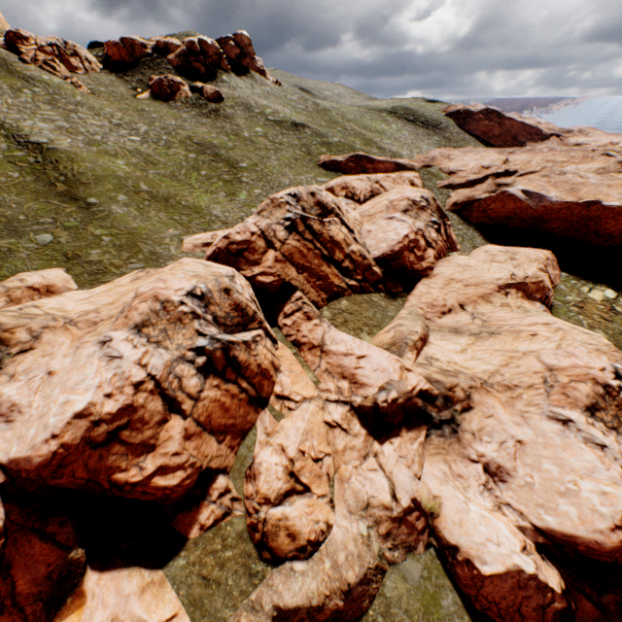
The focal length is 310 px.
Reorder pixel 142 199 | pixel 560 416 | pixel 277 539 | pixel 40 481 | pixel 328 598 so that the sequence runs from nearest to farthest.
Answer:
pixel 40 481
pixel 328 598
pixel 277 539
pixel 560 416
pixel 142 199

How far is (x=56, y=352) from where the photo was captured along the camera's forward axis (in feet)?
58.4

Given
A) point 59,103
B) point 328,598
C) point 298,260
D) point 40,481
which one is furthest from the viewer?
point 59,103

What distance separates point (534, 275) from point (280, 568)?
114 ft

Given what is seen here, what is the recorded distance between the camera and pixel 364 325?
28188 mm

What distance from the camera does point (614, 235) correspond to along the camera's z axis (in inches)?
1722

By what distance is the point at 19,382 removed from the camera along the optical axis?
16266 millimetres

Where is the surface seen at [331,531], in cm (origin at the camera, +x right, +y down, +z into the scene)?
(113, 1192, 1684)

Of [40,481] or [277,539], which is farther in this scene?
[277,539]

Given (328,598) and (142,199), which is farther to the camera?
(142,199)

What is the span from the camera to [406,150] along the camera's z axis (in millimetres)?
62781

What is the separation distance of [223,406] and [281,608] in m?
9.59

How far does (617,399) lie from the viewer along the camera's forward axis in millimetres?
19359

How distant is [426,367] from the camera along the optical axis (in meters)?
23.4

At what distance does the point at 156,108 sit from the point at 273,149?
67.4 ft

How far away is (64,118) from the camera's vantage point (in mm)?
39969

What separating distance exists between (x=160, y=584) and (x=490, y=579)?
15736 millimetres

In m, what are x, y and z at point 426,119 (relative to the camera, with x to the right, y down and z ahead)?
(27.73, -46.21, 74.88)

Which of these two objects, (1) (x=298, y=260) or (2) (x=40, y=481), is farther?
(1) (x=298, y=260)

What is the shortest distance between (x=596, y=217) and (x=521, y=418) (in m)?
38.8

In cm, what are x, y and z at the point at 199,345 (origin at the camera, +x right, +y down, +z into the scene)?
(-632, 196, 1766)

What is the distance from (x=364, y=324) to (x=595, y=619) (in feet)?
70.2

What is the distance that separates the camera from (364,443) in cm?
2016
